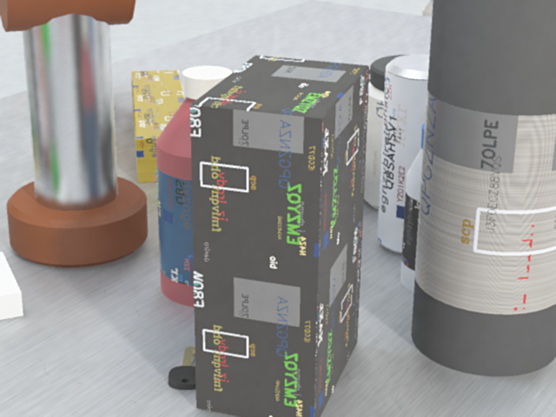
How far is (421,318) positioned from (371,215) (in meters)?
0.21

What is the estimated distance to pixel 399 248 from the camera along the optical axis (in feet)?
2.52

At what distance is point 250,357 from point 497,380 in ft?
0.49

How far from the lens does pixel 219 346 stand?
570mm

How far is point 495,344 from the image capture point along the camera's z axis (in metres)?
0.62

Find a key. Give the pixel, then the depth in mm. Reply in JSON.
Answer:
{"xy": [183, 373], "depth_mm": 617}

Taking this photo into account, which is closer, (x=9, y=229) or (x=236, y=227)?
(x=236, y=227)

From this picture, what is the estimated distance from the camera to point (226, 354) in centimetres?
57.0

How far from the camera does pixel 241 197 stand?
1.752ft

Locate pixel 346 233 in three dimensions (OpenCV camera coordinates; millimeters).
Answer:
(36, 13, 587)

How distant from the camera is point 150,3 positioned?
5.34 meters

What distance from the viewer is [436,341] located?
2.076 ft

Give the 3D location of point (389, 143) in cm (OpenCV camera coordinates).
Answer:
(7.6, -4.4, 74.7)

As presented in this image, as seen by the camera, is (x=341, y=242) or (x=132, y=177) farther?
(x=132, y=177)

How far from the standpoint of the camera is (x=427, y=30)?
4.596ft

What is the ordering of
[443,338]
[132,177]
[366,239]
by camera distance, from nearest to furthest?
[443,338], [366,239], [132,177]

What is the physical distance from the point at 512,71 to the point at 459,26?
36 mm
